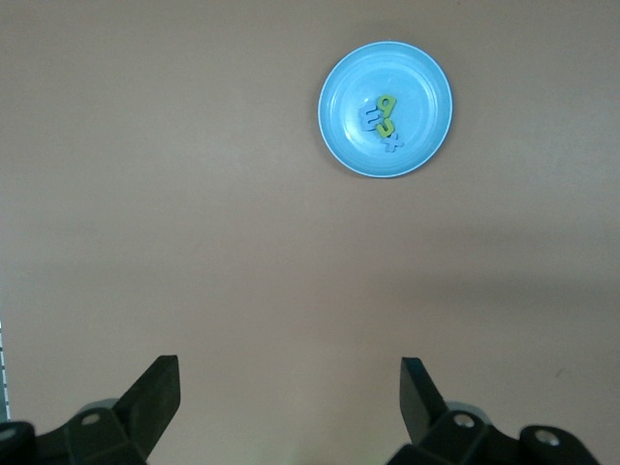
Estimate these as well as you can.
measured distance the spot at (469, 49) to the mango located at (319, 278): Not visible
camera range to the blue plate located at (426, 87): 56.6 cm
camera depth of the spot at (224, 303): 67.0 cm
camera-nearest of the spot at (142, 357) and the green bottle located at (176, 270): No green bottle in this image
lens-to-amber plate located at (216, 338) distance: No amber plate in view
